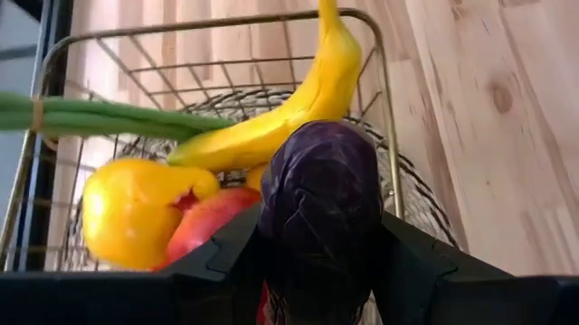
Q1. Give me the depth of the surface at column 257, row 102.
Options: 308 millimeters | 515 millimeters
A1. 308 millimeters

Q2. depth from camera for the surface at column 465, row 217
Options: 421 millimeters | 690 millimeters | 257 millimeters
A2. 257 millimeters

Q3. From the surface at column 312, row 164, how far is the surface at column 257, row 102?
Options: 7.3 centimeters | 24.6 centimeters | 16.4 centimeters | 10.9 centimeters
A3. 24.6 centimeters

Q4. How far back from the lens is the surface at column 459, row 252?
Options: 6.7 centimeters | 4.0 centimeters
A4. 6.7 centimeters

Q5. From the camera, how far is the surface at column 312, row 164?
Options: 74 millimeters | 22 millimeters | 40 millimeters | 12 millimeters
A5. 74 millimeters

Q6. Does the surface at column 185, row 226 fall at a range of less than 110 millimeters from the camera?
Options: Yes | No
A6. No

